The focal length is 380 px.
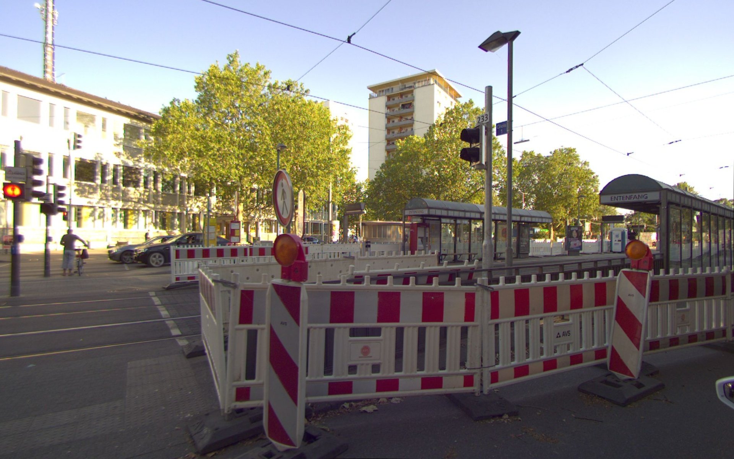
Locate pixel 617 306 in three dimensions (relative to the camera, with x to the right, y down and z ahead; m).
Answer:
(2.58, 0.74, 3.91)

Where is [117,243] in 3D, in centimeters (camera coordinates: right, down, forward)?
(-2136, 95, 3189)

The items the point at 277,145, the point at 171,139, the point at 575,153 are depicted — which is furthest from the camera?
the point at 575,153

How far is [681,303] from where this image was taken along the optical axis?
488 centimetres

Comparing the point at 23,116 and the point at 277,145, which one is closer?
the point at 277,145

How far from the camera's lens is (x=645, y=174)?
10.6 m

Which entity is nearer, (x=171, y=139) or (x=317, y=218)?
(x=171, y=139)

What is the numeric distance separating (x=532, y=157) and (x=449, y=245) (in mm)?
59693

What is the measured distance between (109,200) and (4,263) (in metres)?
16.5

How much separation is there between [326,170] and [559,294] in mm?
33332

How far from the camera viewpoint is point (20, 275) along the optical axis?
13.2 metres

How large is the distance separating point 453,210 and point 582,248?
67.1ft

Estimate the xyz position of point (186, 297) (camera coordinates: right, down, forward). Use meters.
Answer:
(-4.31, 1.48, 8.86)

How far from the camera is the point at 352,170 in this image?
44694mm

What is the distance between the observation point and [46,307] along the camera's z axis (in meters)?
7.61

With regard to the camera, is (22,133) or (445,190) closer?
(22,133)

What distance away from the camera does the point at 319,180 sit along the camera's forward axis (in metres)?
36.3

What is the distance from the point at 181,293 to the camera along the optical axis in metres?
10.1

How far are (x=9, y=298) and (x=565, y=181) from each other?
71.4 m

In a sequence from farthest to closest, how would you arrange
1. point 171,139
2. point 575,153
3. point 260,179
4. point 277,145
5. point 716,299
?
point 575,153, point 260,179, point 171,139, point 277,145, point 716,299

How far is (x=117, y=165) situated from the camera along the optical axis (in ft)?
110

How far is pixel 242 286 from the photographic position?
499 cm

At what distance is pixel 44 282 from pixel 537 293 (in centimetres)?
1351
